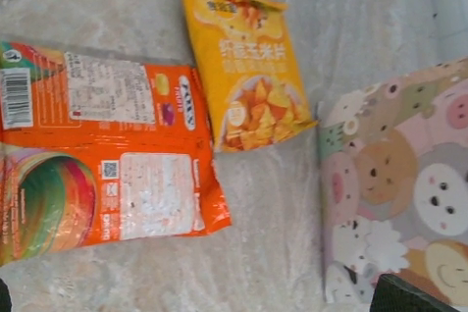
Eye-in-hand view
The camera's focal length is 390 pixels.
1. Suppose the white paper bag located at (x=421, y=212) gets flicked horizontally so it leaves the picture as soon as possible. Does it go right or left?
Right
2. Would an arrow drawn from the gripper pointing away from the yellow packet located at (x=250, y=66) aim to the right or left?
Left
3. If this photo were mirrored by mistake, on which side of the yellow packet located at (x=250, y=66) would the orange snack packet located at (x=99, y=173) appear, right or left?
Right
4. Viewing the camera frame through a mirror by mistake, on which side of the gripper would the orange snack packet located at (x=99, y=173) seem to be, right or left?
Right
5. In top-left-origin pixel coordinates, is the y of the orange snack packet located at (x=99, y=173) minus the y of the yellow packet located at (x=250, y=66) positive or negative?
Positive
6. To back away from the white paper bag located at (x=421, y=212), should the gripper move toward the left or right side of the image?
Left
